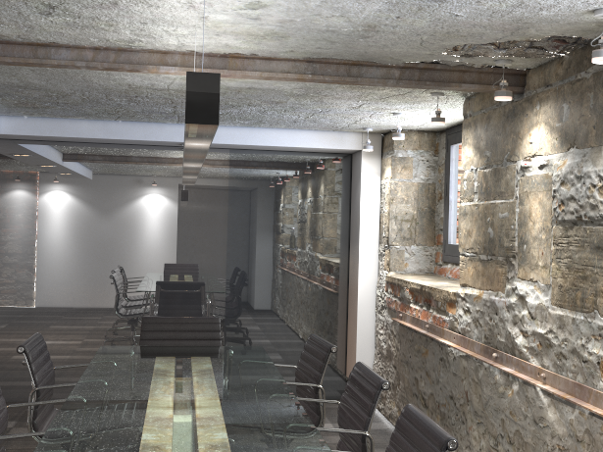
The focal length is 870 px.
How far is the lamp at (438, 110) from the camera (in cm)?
472.1
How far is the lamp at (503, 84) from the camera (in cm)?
376.6
